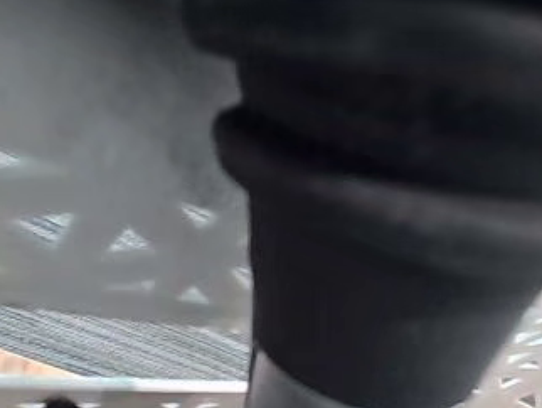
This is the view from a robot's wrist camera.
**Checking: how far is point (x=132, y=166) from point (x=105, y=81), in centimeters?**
1.6 centimeters

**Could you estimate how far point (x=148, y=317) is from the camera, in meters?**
0.100 meters

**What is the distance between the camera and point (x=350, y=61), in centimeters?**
4.4 centimeters

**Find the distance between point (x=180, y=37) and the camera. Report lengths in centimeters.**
6.3 centimeters

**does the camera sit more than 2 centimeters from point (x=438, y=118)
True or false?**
true

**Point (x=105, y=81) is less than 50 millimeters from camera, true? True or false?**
false

